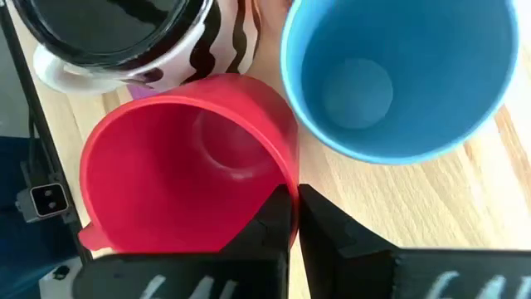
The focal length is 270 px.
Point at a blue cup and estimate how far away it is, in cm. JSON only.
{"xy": [397, 66], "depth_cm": 16.9}
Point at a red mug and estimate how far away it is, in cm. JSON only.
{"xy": [191, 154], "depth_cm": 15.7}
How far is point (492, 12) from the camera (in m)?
0.087
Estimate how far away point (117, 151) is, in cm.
11.3
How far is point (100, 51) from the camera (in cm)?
11.6
